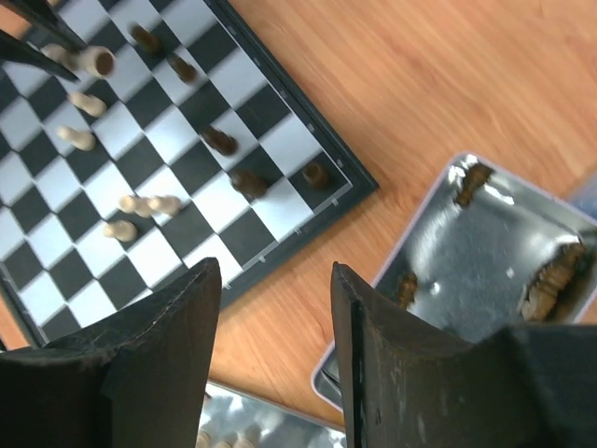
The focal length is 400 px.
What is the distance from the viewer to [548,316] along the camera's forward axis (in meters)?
0.278

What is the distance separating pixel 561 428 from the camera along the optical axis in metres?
0.030

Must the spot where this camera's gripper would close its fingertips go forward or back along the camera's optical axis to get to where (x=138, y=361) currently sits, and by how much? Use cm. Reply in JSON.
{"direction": "back", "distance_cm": 8.1}

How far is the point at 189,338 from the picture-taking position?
0.101 meters

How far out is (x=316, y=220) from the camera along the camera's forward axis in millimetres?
304

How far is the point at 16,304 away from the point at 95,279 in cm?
8.3

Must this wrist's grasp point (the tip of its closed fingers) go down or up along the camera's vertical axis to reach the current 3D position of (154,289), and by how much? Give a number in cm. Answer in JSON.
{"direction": "down", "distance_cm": 3.6}

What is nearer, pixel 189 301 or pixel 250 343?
pixel 189 301

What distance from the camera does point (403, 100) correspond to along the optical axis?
31.7 centimetres

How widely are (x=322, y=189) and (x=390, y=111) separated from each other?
8.5 centimetres

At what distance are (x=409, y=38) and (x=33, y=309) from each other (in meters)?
0.390

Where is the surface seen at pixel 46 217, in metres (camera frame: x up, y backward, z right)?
(0.005, -0.344, -0.221)

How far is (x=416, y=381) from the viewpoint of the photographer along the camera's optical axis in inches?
2.00

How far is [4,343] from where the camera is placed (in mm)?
371

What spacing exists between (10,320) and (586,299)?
467mm

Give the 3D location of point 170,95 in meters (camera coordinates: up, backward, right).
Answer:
(0.106, -0.329, -0.106)

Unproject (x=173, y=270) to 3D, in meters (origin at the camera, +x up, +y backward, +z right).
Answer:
(-0.037, -0.321, -0.100)

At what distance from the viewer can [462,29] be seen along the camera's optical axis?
0.311 m

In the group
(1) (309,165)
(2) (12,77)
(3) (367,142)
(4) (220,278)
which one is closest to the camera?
(4) (220,278)

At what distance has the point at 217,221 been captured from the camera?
31.6cm

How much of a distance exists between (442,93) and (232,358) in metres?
0.271

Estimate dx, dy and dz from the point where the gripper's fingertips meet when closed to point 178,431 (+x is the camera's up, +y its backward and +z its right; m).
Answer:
(-0.031, 0.057, -0.019)

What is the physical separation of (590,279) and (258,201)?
23.3 cm

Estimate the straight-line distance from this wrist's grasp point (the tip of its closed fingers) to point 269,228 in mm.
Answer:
162

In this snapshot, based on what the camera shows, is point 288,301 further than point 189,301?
Yes

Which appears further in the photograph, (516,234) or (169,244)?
(169,244)

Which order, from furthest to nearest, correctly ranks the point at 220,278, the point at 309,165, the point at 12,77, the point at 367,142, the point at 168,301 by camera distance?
the point at 12,77 → the point at 367,142 → the point at 309,165 → the point at 220,278 → the point at 168,301
